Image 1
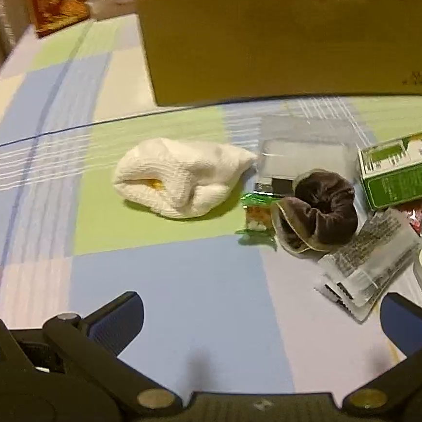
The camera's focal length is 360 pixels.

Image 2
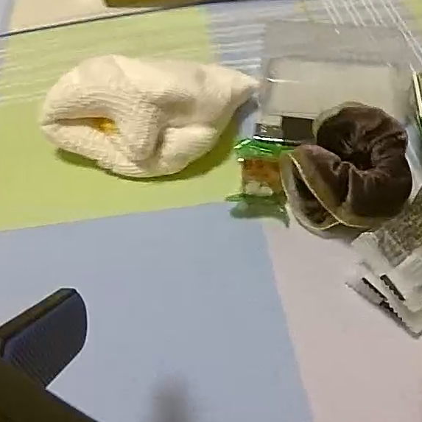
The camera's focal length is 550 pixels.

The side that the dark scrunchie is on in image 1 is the right.
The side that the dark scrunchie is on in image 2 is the right.
